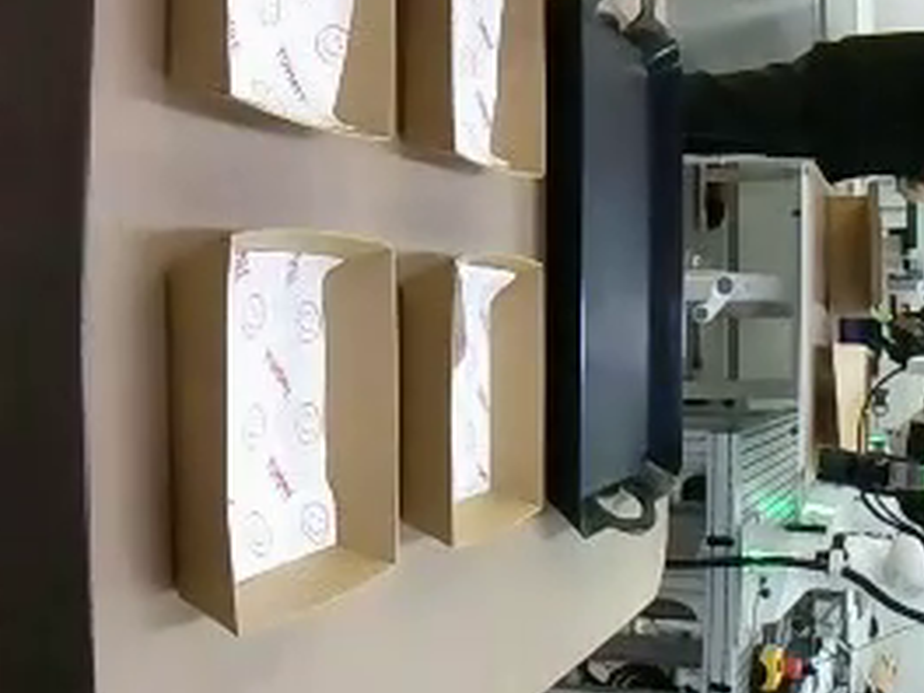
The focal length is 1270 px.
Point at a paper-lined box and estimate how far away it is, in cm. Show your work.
Location: (281, 313)
Edge pixels: (283, 232), (283, 617)
Size in the image = 617 - 232 = 385 px
True size ~ 15.4 cm
Depth = focal length * true size / size in the image = 1270 * 15.4 / 385 = 50.8 cm
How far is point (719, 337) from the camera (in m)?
2.835
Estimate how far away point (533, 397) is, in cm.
77.3
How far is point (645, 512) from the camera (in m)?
0.962
